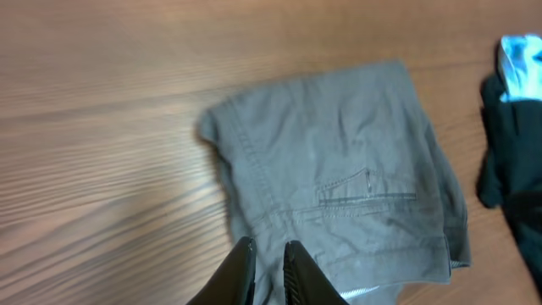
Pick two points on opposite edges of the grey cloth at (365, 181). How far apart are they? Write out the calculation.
Physical span ~ 25.0 cm
Edges: (231, 225), (444, 156)
Span in pixels = sqrt((444 - 231)**2 + (225 - 156)**2) = 224 px
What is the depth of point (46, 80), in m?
0.248
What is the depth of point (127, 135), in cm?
26.4
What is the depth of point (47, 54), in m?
0.251
